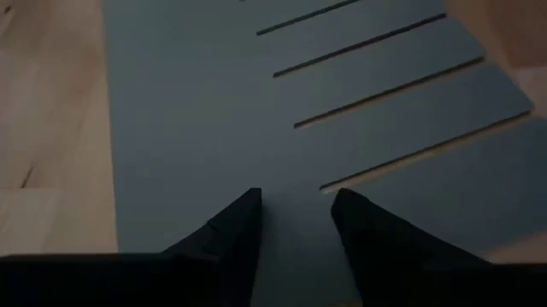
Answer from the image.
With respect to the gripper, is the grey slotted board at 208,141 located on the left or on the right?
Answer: Left, that's it.
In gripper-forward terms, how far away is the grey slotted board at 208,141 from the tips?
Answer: Still 2.7 cm.
